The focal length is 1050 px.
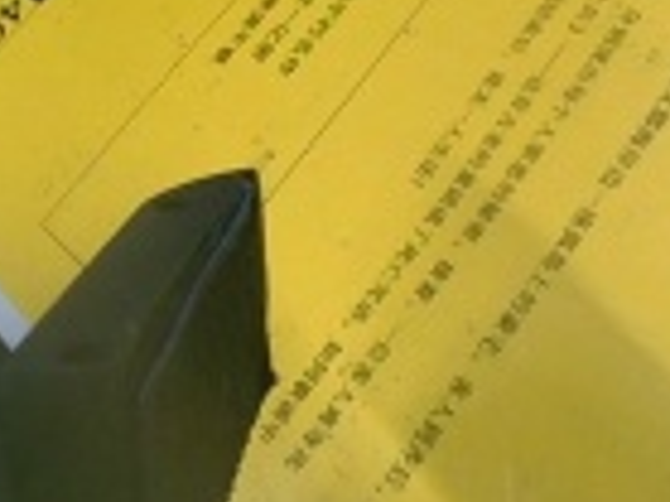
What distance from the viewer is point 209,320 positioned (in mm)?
84

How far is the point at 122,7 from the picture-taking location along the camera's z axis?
0.185m

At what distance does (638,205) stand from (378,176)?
35 mm

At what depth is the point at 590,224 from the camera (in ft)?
0.404

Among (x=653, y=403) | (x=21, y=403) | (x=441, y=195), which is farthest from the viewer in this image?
(x=441, y=195)

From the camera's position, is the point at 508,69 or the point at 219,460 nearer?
the point at 219,460

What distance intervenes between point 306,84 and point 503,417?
6.2cm

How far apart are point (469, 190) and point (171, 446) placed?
0.221 ft

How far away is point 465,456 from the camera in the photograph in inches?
4.66

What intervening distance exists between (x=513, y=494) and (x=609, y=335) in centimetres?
2.0

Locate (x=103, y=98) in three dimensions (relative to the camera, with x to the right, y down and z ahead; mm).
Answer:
(-37, -25, 177)

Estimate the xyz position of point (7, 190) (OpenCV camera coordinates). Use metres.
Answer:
(-0.052, -0.010, 0.178)

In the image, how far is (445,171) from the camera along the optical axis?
137 millimetres

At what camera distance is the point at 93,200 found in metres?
0.168

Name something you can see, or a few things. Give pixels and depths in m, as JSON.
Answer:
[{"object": "sharp yellow book", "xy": [522, 84], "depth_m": 0.137}]

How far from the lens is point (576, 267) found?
122 mm

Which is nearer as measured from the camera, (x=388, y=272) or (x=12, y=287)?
(x=388, y=272)

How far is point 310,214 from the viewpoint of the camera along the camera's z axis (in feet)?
0.454
